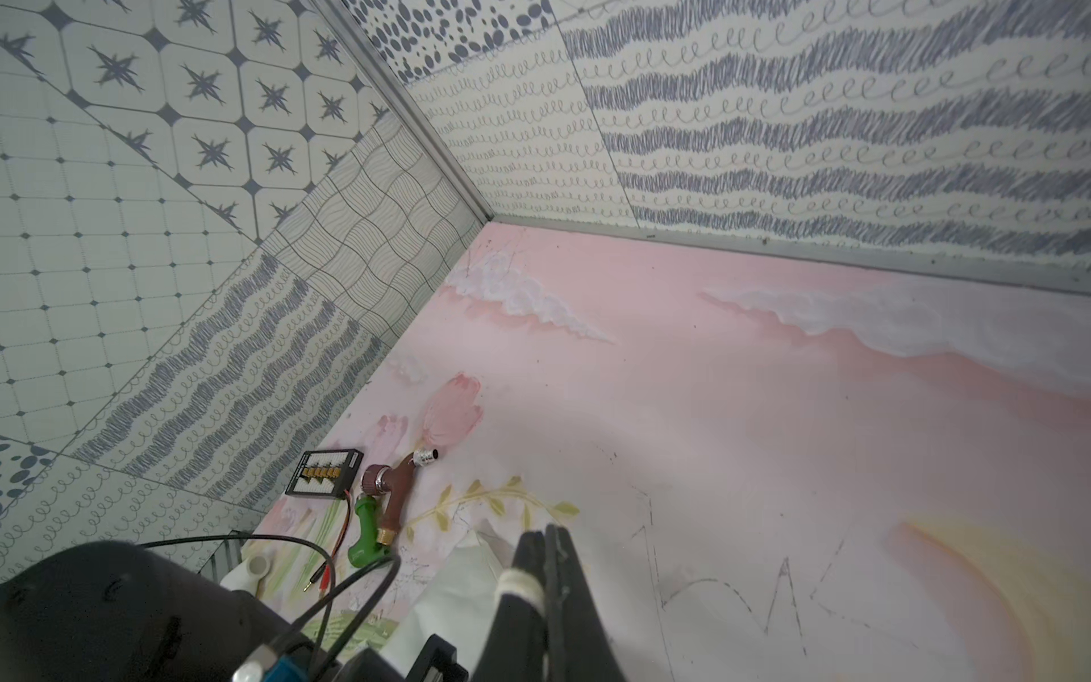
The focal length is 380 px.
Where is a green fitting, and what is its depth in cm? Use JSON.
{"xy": [365, 550], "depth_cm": 46.5}
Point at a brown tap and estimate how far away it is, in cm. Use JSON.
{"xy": [384, 479], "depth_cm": 50.8}
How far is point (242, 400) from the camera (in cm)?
63.5
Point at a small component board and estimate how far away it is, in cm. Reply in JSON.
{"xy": [327, 470], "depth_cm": 59.5}
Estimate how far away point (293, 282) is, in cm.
64.4
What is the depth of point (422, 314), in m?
0.742
